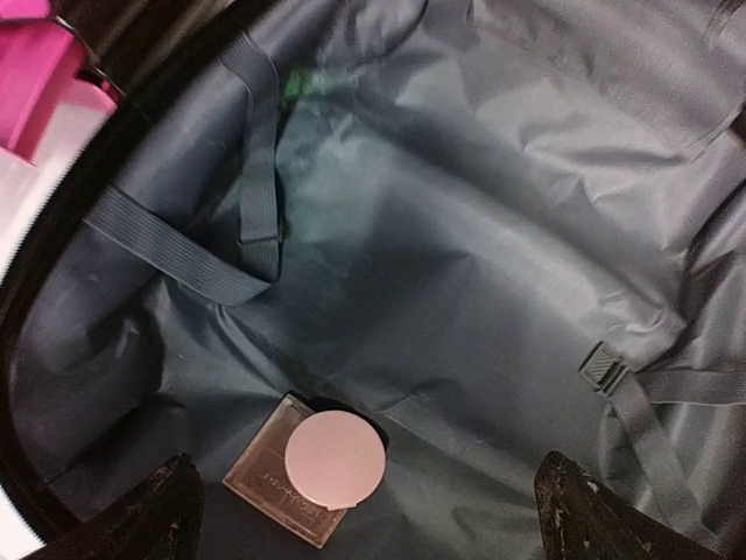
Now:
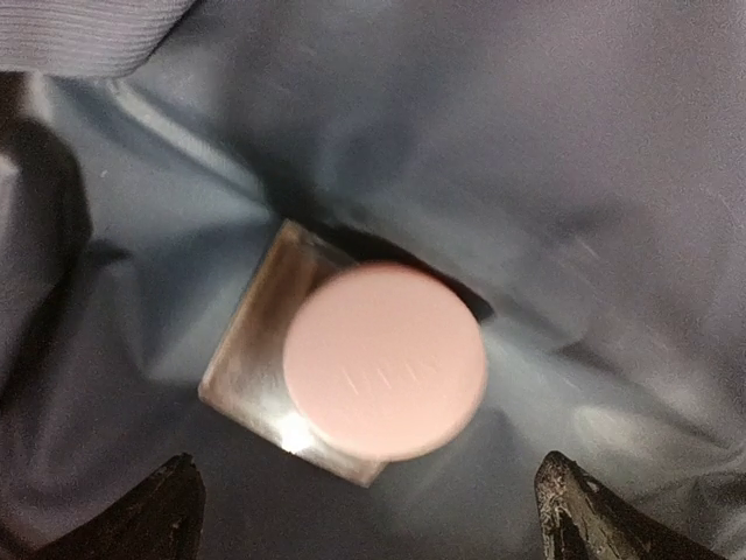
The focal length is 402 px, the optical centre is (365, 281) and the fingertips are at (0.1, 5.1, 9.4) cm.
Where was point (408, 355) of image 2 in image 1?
[347, 450]
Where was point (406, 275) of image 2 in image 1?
[346, 415]
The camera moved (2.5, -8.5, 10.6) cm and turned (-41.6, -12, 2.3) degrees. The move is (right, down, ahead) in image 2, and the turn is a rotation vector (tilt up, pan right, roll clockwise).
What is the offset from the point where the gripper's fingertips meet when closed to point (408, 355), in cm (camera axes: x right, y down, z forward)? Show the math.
In image 1: (347, 450)
Lens distortion: too large to triangulate
Estimated depth: about 10.0 cm
Right of the camera = (x - centre x) * depth / focal length = (408 - 365) * 10.0 / 402 = 1.1 cm
Down from the camera = (y - centre y) * depth / focal length = (355 - 281) * 10.0 / 402 = 1.8 cm
From the fingertips = (right, down, depth) - fingertips = (1.1, 1.8, 10.0) - (0.1, 5.1, 9.4) = (1.0, -3.3, 0.6) cm
Would closing now pinch that exact spot? no
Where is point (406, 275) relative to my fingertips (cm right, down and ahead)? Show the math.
In image 1: (346, 415)
Lens distortion: small
With the camera's turn undone = (346, 415) rotated by (41.6, 12, -2.3) degrees = (435, 106)
Shift in y = 106 - 275 = -169 px
Pixels from centre = 106 - 281 = -175 px
Depth = (focal length * move down - pixels from centre * move ahead) / shift = (402 * (-8.5) - (-175) * 10.6) / (-169) = (-3417 - (-1855)) / (-169) = -1562 / (-169) = 9.2 cm
Right of the camera = (x - centre x) * depth / focal length = (406 - 365) * 9.2 / 402 = 0.9 cm
Down from the camera = (y - centre y) * depth / focal length = (275 - 281) * 9.2 / 402 = -0.1 cm
From the fingertips = (right, down, depth) - fingertips = (0.9, -0.1, 9.2) - (0.1, 5.1, 9.4) = (0.8, -5.2, -0.2) cm
Would closing now pinch that exact spot? no
